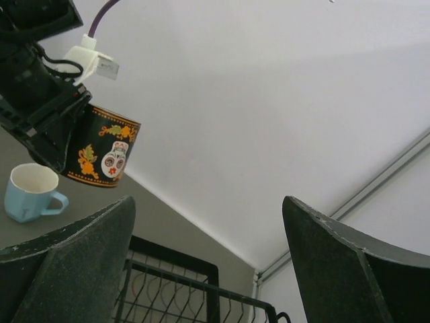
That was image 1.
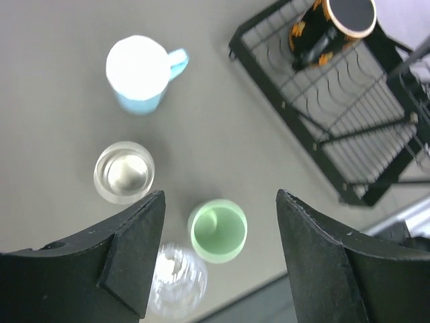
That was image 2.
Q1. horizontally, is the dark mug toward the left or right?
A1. Right.

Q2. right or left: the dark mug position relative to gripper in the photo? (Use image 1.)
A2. Left.

